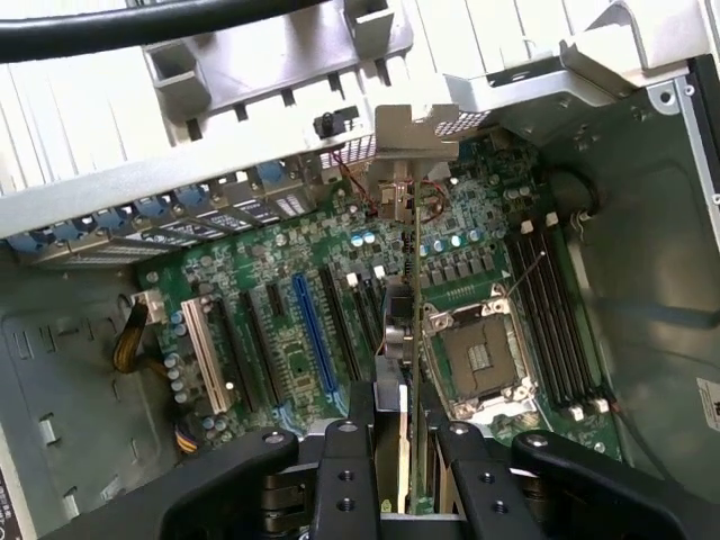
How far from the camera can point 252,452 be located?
0.312ft

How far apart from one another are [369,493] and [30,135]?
0.40 meters

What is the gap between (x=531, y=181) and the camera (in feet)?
1.12

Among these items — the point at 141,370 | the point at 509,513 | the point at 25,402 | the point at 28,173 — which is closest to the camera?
the point at 509,513

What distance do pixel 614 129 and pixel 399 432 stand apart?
21.5 centimetres

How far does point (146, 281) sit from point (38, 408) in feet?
0.45

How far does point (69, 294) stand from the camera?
25.7 centimetres

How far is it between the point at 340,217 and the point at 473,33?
190 mm

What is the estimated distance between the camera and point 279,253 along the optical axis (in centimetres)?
33.6

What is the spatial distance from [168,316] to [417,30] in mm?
301

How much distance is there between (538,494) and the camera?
9.8 centimetres

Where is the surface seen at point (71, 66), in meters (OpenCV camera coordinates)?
(-0.227, -0.164, 0.345)

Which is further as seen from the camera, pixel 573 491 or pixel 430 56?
pixel 430 56

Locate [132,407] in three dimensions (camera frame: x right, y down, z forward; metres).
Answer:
(-0.150, 0.087, 0.289)

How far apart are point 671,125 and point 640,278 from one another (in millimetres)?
101

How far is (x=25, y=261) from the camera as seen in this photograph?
220 mm

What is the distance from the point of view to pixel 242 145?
18.3 centimetres

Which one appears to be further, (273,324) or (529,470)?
(273,324)

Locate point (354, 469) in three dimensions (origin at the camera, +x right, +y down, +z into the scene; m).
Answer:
(-0.001, 0.039, 0.089)

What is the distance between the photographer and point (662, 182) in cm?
22.1

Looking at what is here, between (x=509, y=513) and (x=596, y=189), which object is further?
(x=596, y=189)

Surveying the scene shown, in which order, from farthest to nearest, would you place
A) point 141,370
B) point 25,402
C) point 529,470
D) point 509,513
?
point 141,370, point 25,402, point 529,470, point 509,513

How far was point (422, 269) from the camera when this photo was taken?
0.34 meters
